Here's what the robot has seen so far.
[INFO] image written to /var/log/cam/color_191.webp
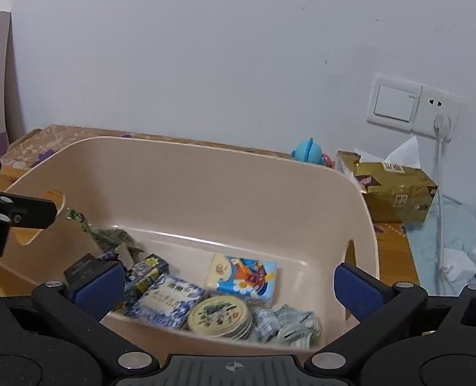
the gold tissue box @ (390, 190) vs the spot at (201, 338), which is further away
It would be the gold tissue box @ (390, 190).
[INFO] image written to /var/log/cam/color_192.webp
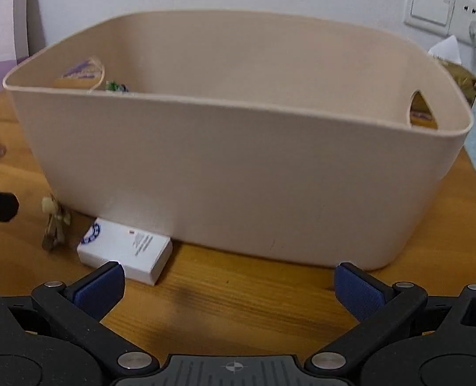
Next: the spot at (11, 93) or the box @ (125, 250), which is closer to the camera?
Looks like the spot at (11, 93).
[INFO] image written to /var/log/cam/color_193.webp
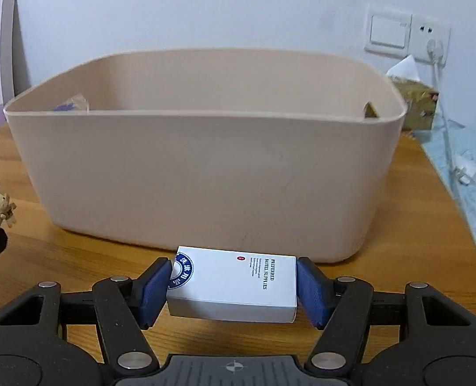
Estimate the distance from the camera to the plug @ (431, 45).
Depth: 49.9cm.
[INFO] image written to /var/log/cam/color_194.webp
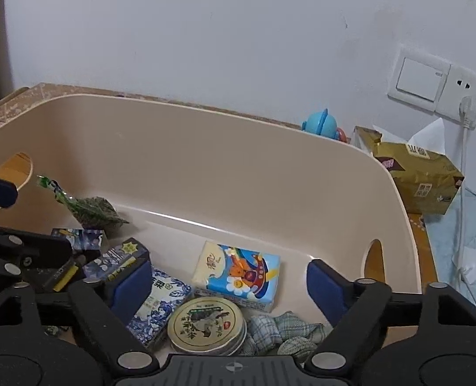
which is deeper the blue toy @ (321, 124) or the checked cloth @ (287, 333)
It would be the blue toy.
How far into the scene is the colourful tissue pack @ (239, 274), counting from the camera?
Around 25.1cm.
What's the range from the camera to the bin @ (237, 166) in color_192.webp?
Depth: 15.3cm.
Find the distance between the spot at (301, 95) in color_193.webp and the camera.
It's about 34.4cm away.
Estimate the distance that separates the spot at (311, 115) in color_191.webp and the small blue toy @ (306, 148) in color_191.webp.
Approximately 10.7cm.
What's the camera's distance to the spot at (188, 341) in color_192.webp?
17.3cm, roughly.
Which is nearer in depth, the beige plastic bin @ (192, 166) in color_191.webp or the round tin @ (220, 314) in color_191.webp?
The round tin.
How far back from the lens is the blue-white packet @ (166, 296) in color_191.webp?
The blue-white packet @ (166, 296) in color_191.webp sits about 28.0cm away.
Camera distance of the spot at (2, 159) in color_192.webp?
Approximately 30.6cm.
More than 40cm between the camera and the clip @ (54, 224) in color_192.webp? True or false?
False.
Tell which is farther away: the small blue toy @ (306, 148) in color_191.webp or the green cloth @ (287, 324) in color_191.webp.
The small blue toy, by depth.
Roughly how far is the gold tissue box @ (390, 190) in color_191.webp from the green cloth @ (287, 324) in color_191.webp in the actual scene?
Somewhere around 24.6cm.
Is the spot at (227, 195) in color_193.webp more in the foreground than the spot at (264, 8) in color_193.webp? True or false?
True.
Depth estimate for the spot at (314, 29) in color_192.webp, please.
Around 27.9cm.
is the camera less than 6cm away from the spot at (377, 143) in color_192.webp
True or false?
False.
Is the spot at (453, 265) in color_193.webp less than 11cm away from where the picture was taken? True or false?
False.
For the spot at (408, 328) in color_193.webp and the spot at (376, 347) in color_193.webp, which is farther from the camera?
The spot at (376, 347) in color_193.webp sits farther back.
